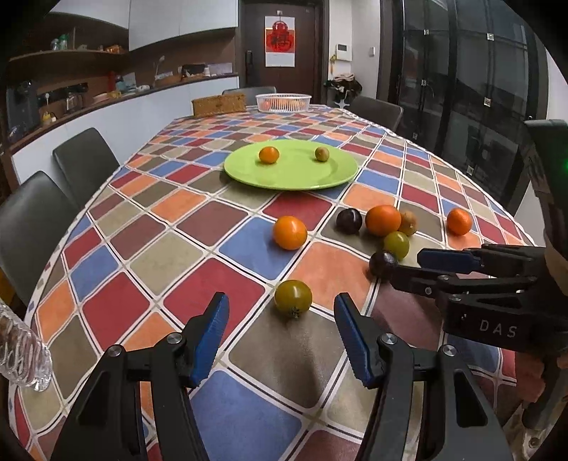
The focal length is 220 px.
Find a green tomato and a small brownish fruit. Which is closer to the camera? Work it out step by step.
Green tomato: pixel (293, 298), depth ~ 14.4 cm
Small brownish fruit: pixel (322, 154), depth ~ 35.1 cm
Comparison: 14.4 < 35.1
Closer: green tomato
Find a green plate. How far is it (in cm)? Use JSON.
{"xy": [290, 177], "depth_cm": 31.5}
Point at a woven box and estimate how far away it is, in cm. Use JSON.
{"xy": [218, 105], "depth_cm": 82.5}
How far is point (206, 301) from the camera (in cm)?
16.4
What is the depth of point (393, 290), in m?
0.169
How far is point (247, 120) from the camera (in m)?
0.700
